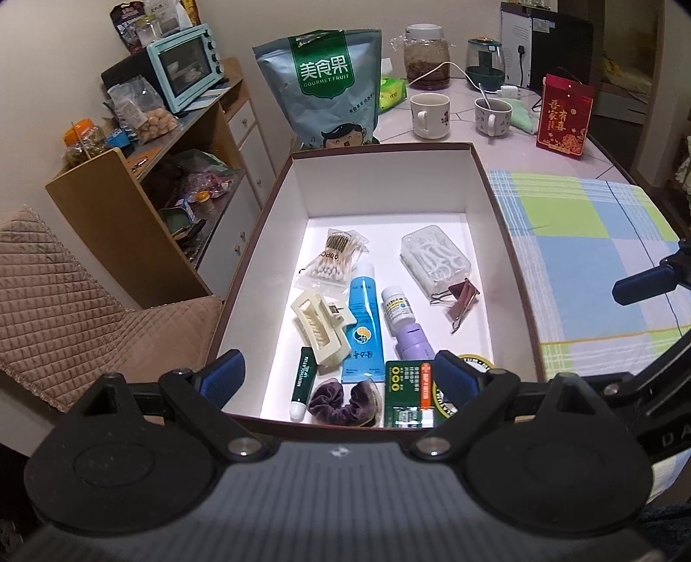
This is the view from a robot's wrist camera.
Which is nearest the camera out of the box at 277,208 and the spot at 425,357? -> It looks like the spot at 425,357 is nearer.
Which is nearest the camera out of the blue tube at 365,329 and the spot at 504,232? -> It looks like the spot at 504,232 is nearer.
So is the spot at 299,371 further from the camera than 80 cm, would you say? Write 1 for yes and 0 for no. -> 0
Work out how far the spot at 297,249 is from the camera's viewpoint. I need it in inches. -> It's about 17.4 in away.
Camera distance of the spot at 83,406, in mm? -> Somewhere near 62 mm.
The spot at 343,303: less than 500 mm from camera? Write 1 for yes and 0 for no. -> 1
